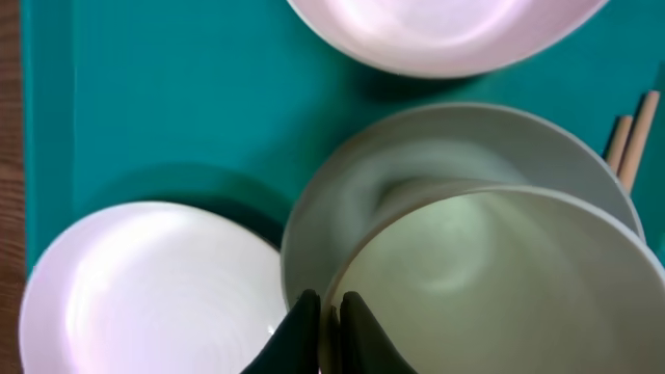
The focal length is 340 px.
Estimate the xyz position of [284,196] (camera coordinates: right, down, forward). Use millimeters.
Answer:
(-24, 6, 175)

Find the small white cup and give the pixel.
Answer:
[488,281]

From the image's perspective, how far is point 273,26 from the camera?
0.535 ft

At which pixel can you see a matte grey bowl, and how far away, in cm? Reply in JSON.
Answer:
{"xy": [416, 156], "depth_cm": 15.7}

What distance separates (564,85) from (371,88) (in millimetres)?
84

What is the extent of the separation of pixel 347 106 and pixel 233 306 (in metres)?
0.12

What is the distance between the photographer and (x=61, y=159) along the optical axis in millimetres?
188

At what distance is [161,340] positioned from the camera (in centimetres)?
19.2

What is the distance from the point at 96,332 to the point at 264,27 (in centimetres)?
20.1

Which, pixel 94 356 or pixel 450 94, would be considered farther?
pixel 94 356

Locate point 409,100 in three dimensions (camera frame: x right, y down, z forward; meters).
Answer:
(0.038, -0.040, 0.158)

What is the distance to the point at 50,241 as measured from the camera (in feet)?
0.63

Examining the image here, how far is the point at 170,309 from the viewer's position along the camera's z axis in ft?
0.62

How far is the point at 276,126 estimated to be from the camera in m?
0.17

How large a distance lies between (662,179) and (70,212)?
29.6 cm

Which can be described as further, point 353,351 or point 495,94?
point 495,94

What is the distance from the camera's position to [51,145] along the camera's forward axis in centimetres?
18.4

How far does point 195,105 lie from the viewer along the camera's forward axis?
175 millimetres

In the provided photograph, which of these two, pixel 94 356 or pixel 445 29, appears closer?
pixel 445 29
